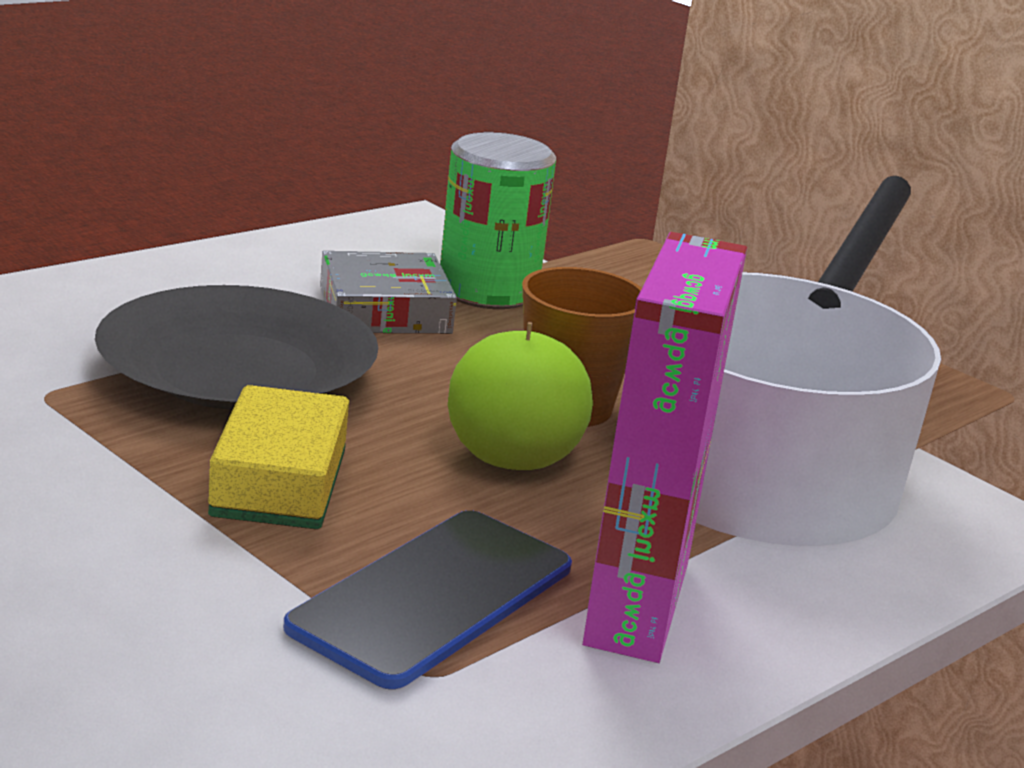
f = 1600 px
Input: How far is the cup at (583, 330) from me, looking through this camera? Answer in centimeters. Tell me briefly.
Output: The cup at (583, 330) sits 94.5cm from the camera.
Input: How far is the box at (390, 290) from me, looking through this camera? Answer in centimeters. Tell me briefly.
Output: The box at (390, 290) sits 107.5cm from the camera.
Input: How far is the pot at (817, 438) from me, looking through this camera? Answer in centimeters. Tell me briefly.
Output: The pot at (817, 438) sits 85.3cm from the camera.
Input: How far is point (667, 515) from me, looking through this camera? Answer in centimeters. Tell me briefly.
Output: Point (667, 515) sits 73.3cm from the camera.
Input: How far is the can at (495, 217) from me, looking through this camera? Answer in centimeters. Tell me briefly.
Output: The can at (495, 217) sits 110.5cm from the camera.
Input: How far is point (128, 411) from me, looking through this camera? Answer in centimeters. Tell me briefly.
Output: Point (128, 411) sits 93.7cm from the camera.
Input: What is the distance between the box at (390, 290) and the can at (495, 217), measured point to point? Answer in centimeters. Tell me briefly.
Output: Between the box at (390, 290) and the can at (495, 217), the distance is 9.3cm.
